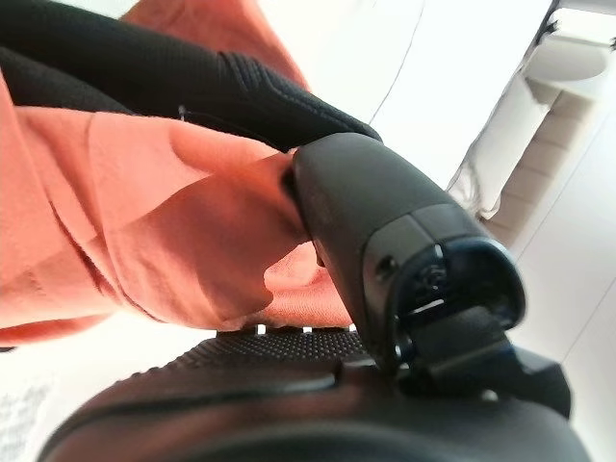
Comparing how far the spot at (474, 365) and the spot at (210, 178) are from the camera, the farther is the spot at (210, 178).
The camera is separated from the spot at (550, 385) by 2 inches.
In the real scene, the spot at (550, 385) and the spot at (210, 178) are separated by 4 inches, point to point.
